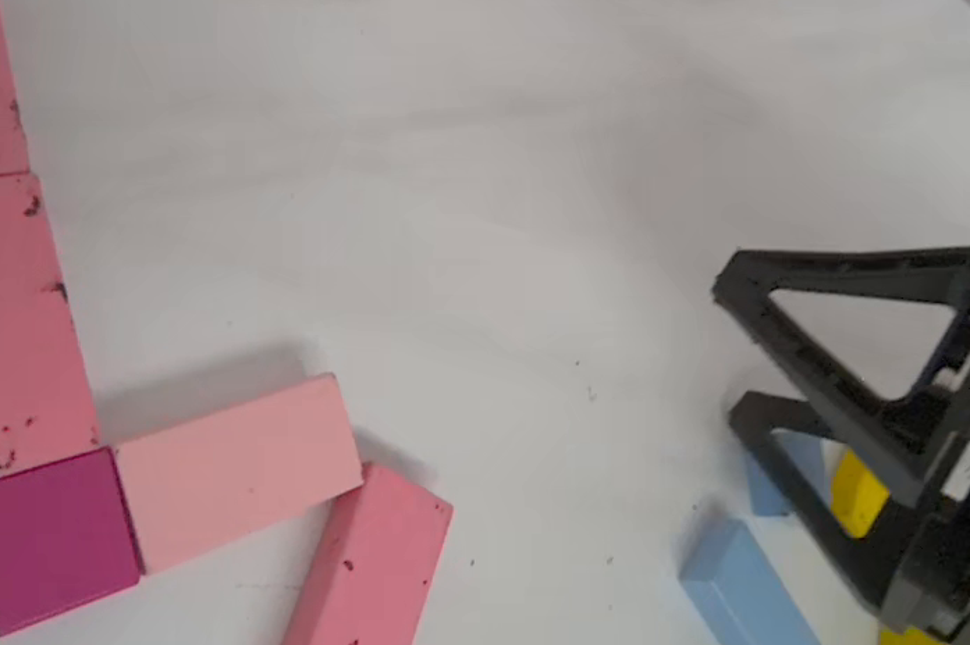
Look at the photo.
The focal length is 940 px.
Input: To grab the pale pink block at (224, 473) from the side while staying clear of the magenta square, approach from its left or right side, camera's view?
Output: Right.
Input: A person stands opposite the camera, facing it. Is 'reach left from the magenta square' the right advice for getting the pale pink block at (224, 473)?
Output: Yes.
